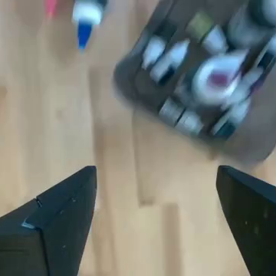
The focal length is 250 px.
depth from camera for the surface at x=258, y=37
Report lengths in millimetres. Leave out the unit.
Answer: 249
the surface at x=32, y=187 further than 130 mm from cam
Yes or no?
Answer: Yes
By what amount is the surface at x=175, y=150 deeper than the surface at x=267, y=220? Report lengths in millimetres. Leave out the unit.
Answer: 197
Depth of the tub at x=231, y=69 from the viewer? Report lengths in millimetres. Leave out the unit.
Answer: 250
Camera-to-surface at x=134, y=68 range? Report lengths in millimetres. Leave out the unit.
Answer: 267
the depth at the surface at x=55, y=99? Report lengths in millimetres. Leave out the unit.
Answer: 268
